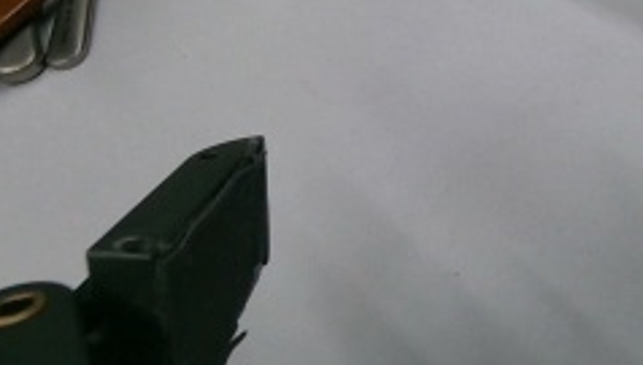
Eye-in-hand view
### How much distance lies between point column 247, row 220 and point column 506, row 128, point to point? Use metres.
approx 0.091 metres

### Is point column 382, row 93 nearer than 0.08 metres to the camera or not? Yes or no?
No.

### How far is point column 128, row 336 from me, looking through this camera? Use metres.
It's roughly 0.069 metres from the lens.

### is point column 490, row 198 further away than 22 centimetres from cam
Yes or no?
No.

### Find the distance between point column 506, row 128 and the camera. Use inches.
It's roughly 6.0 inches from the lens.

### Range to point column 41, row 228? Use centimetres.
Estimated at 17.2 centimetres.

